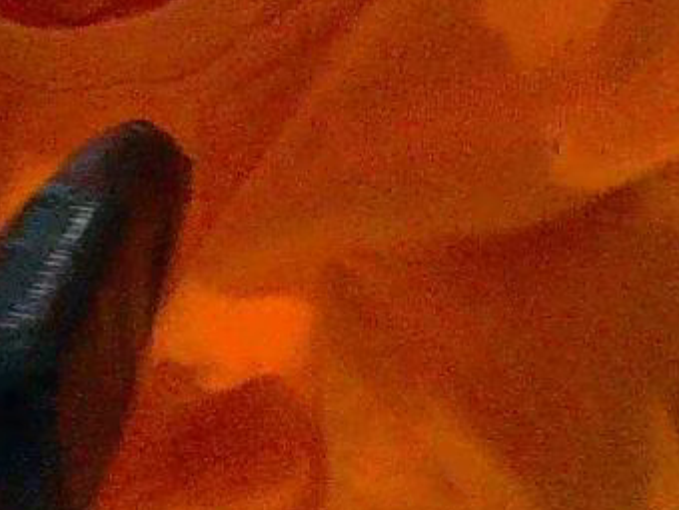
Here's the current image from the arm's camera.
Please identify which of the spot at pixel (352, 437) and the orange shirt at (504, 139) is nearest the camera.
The orange shirt at (504, 139)
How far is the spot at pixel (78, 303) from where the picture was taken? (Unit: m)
0.07 meters
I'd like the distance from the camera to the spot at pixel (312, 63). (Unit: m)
0.09 meters
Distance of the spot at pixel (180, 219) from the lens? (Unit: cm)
10 centimeters
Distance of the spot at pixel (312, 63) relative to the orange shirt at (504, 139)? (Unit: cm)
3 centimeters
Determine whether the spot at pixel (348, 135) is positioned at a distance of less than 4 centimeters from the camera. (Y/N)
N
